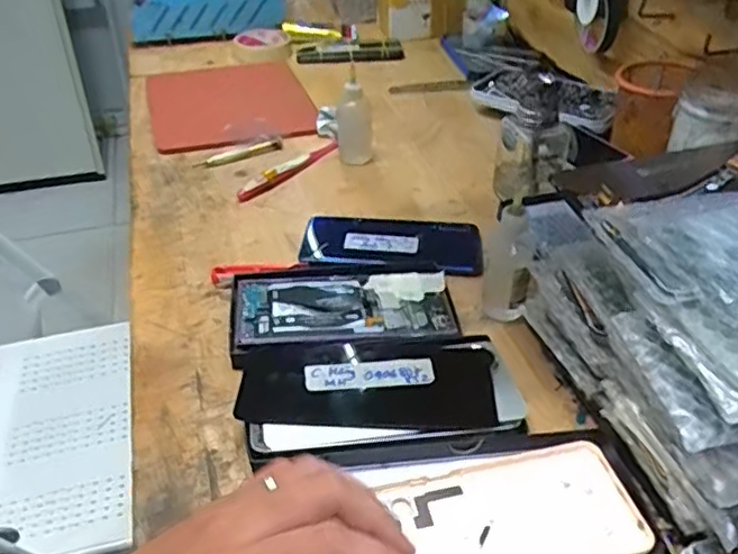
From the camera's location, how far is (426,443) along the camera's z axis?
41.9cm

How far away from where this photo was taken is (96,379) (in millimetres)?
886

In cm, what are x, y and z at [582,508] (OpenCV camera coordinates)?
(11.9, 12.9, 38.5)

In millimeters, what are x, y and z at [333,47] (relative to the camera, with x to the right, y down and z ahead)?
(-51, -322, 969)

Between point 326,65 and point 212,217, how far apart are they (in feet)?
1.256

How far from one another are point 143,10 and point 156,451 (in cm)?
72.7

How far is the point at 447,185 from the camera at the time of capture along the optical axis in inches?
27.36

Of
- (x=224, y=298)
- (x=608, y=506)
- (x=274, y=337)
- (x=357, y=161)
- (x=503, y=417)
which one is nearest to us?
(x=608, y=506)

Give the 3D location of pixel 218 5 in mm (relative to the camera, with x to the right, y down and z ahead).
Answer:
(-214, -387, 979)

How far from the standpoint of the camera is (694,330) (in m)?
0.321

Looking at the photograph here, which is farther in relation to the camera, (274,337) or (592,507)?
(274,337)

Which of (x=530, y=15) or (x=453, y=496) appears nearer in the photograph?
(x=453, y=496)

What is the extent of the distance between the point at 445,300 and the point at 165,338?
0.697ft

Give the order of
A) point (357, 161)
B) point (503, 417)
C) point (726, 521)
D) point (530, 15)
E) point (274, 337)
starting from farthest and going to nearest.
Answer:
point (530, 15) → point (357, 161) → point (274, 337) → point (503, 417) → point (726, 521)

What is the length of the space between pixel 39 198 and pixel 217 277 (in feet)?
5.493

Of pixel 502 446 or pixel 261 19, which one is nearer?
pixel 502 446

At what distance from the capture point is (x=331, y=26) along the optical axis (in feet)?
3.337

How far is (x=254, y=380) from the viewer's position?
0.458m

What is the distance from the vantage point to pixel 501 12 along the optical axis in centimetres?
94.8

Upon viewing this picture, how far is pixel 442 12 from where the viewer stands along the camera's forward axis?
99.4cm

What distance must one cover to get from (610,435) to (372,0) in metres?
0.822

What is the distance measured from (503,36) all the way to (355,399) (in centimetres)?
68.4

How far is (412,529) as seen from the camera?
0.381 m
